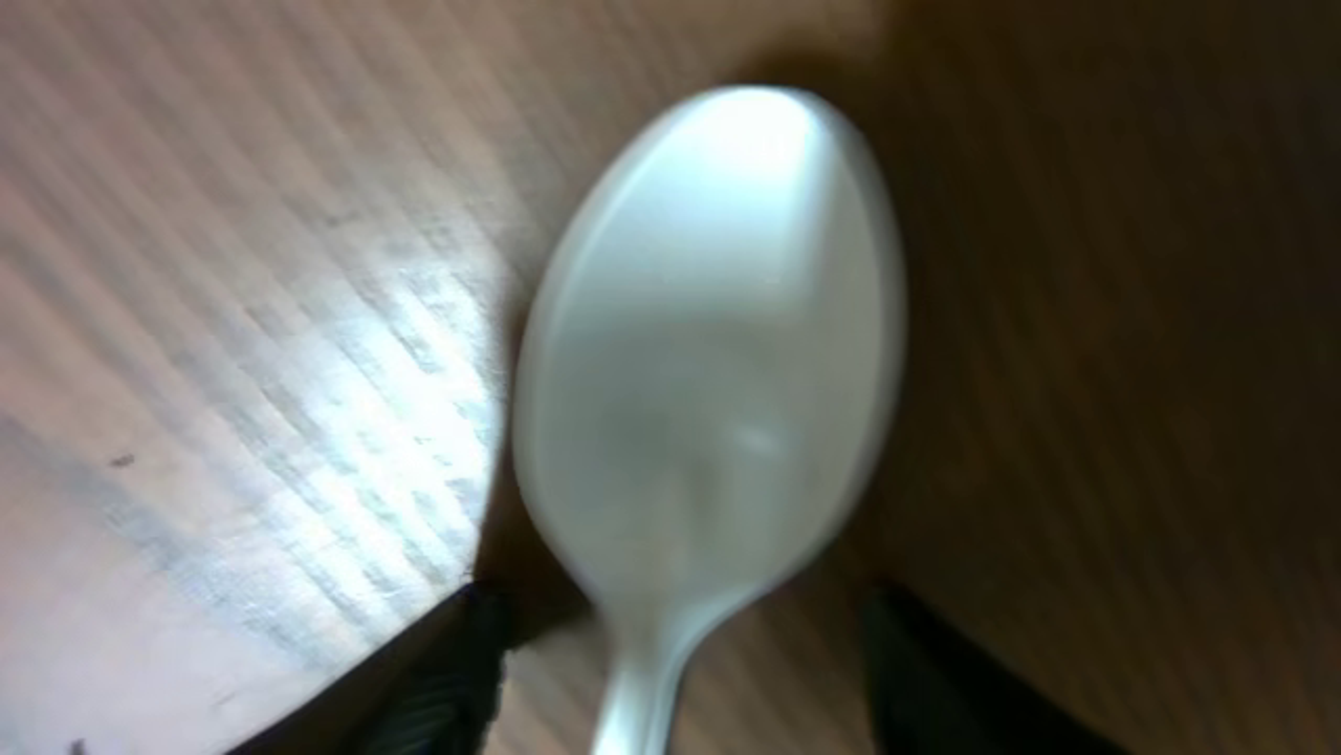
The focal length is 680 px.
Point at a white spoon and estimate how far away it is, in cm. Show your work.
Position in the image: (709, 370)
Edges: (522, 358), (864, 483)
Size in the image = sqrt((864 - 522)^2 + (483 - 358)^2) = 364 px
True size: about 4.0 cm
Depth = focal length * true size / size in the image = 680 * 4.0 / 364 = 7.5 cm
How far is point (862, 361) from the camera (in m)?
0.070
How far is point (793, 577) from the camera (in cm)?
9.2
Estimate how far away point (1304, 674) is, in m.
0.098
